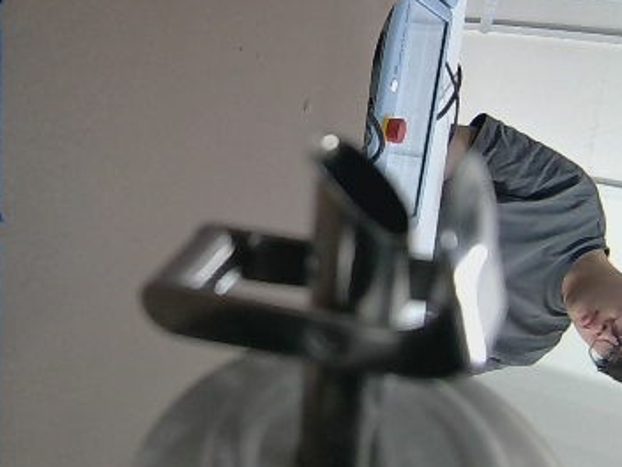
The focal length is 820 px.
### Okay, the point at (288, 99) versus the point at (83, 262): which one's closer to the camera?
It's the point at (83, 262).

### Looking at this photo, is the point at (29, 324) farther from the camera than the point at (290, 48)?
nope

### What depth does the camera see the point at (377, 193) at in cm?
Depth: 15.8 centimetres.

### Verify: the point at (585, 271) has smaller depth from the camera than the point at (103, 222).
nope

### How far would I have to move to get from the point at (29, 324) to the point at (377, 193) in a straight line in cm?
My estimate is 22.2 centimetres.

